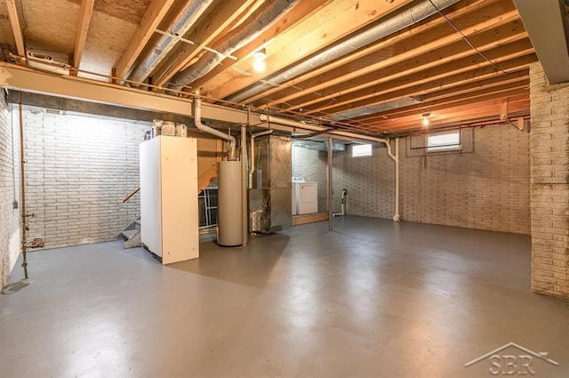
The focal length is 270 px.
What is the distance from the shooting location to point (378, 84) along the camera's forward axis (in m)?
3.92

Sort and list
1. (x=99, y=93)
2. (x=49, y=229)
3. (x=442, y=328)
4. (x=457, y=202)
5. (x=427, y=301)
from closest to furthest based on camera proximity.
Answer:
(x=442, y=328) < (x=427, y=301) < (x=99, y=93) < (x=49, y=229) < (x=457, y=202)

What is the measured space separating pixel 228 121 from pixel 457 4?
11.3 feet

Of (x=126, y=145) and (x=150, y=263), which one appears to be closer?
(x=150, y=263)

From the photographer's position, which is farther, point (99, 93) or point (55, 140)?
point (55, 140)

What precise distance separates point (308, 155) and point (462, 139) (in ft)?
14.5

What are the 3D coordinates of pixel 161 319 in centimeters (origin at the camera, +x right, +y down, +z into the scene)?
(-106, 112, 229)

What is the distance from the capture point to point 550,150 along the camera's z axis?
2.70m

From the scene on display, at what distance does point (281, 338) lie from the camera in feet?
6.57

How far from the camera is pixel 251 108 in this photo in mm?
4801

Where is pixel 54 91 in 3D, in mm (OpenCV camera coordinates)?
(-2657, -1131, 3084)

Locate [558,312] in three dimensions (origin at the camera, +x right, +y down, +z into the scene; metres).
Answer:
(2.44, 1.10, 2.37)

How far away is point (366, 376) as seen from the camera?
161cm

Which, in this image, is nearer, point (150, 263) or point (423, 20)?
point (423, 20)

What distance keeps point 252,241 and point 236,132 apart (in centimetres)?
249

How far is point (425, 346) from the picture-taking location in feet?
6.22

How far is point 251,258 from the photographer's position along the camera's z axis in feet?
13.5

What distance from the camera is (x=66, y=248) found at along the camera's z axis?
4.72 metres

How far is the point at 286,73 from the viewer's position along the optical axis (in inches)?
127

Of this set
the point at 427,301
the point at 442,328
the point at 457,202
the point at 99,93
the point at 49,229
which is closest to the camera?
the point at 442,328

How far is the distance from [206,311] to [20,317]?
1590mm

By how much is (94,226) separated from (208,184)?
2264mm

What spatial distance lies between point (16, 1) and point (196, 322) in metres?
2.98
